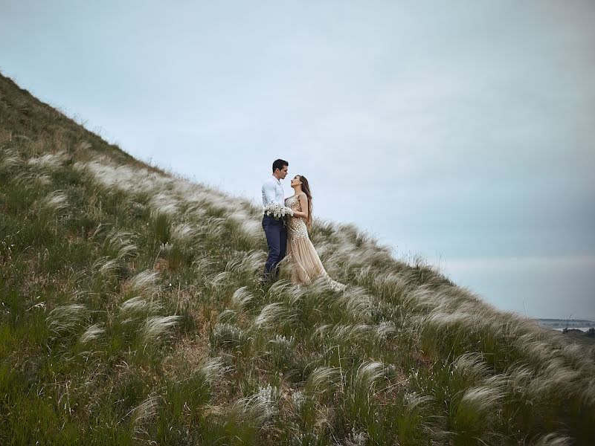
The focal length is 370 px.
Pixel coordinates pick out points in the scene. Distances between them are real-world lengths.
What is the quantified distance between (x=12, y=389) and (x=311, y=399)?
2639mm

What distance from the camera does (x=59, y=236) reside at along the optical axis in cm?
607

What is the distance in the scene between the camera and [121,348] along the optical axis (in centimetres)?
401

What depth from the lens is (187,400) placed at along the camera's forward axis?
134 inches

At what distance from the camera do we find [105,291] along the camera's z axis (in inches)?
196

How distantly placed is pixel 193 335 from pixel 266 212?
107 inches

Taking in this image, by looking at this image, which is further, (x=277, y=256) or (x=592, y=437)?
(x=277, y=256)

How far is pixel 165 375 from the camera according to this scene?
366 cm

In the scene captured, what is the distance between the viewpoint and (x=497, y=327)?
226 inches

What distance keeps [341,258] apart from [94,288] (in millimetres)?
5505

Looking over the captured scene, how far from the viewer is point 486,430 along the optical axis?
11.2 feet

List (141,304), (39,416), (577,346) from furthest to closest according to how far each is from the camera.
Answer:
1. (577,346)
2. (141,304)
3. (39,416)

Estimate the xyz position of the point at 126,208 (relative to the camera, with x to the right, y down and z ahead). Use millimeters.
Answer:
(-3875, -327, 8391)

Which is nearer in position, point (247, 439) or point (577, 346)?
point (247, 439)

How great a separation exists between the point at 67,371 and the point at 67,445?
0.94m

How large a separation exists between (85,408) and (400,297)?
5288mm

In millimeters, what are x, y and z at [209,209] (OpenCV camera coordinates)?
(-2478, -363, 10419)

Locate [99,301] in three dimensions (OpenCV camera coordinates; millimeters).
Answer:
(-2528, 1002, 4710)

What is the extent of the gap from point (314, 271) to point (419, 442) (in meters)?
3.98

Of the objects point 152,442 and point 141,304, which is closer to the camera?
point 152,442

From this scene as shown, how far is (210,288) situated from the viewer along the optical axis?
5626mm

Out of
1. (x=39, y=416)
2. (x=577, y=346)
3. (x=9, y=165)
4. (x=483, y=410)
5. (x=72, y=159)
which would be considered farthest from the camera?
(x=72, y=159)

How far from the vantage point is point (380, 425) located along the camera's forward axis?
132 inches
